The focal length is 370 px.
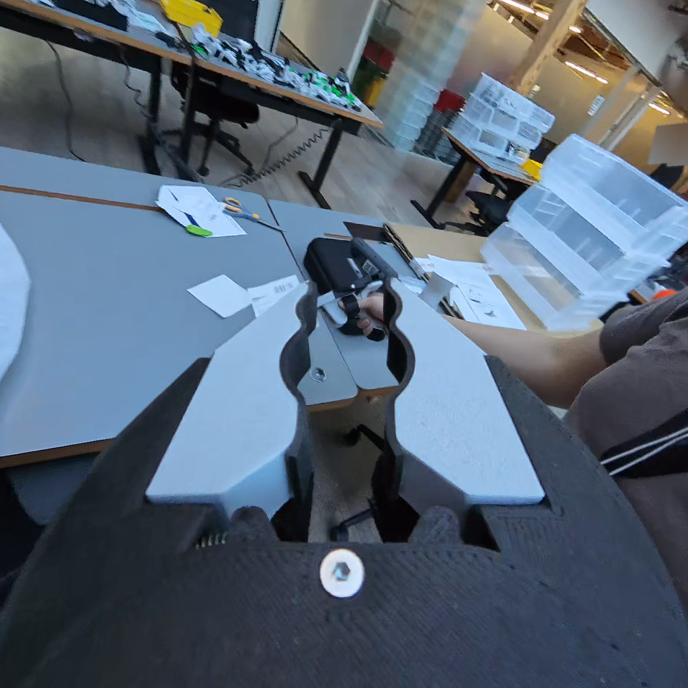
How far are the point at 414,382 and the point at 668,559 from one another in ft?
1.120

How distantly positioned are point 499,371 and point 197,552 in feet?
0.237

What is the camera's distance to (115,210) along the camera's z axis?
2.687 feet

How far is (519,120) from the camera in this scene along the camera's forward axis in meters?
3.168

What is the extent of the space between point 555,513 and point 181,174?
275.7 cm

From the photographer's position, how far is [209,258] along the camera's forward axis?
843 millimetres

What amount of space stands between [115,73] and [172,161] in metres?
1.647

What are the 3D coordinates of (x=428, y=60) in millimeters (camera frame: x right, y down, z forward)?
(1103, -3700, 4497)

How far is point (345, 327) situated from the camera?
873 millimetres

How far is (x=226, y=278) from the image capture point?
82.1 cm

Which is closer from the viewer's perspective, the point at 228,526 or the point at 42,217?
the point at 228,526

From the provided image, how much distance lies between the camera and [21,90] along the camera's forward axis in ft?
7.609

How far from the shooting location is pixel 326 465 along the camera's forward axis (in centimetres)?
150.5

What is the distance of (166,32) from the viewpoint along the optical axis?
176.6 cm

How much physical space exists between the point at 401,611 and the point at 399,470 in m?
0.026

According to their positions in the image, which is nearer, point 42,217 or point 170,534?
point 170,534

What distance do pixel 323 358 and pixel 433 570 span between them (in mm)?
733

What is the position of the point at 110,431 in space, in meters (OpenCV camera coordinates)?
(-0.321, 0.118, 0.529)

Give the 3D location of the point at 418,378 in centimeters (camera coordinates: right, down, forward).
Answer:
(1.8, 0.8, 8.8)

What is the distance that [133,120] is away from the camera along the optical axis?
262.2 cm
